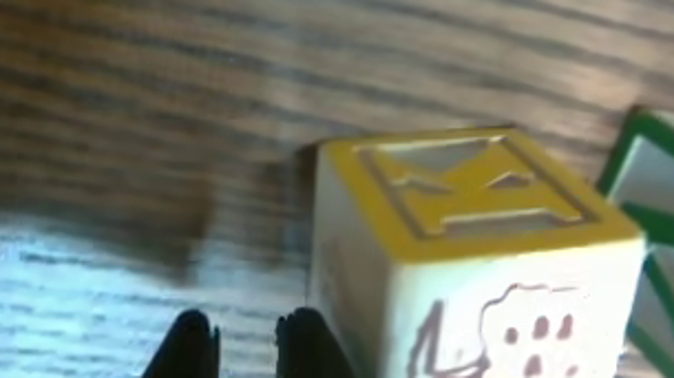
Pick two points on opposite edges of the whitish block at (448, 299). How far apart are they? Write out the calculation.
Physical size ≈ 4.2 cm
Opposite edges: (308, 299), (630, 299)
Apparent size = 630 - 308 = 322 px
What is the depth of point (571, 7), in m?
0.098
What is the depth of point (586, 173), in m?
0.109
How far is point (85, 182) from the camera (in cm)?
9.6
